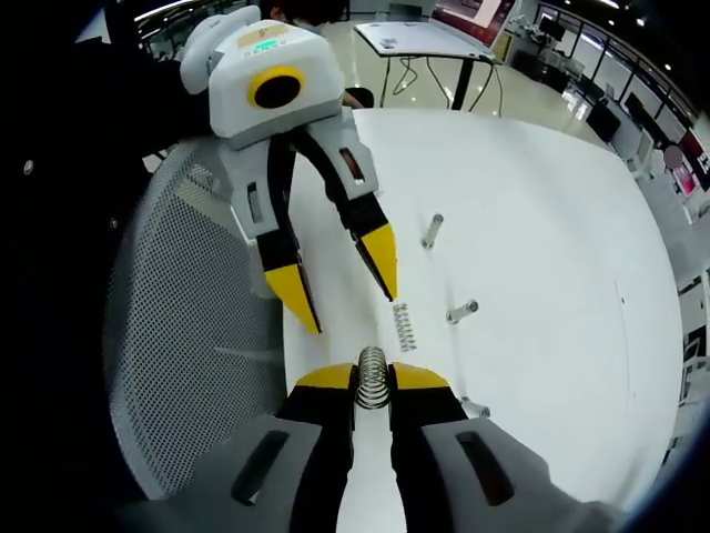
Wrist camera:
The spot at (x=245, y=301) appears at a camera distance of 24.6 cm.
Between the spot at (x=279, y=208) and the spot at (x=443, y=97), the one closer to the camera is the spot at (x=279, y=208).
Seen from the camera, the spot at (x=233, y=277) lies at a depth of 23.6 cm.
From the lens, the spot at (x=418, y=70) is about 155.8 cm away.
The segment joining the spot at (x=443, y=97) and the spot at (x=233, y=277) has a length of 202.2 cm.
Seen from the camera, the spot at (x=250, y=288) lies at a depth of 25.5 cm.
